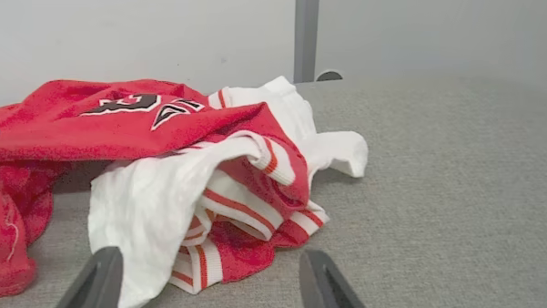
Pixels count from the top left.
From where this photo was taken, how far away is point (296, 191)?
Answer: 24.7 cm.
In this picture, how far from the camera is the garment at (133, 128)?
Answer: 29.2 cm.
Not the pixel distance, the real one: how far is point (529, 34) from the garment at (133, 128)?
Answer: 68.9 cm.
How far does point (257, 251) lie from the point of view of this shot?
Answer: 26.3 cm.
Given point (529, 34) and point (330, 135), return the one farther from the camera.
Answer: Point (529, 34).
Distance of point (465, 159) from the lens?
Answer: 36.0 cm.
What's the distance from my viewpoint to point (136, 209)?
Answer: 22.9 cm.
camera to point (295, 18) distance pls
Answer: 66.3 cm.
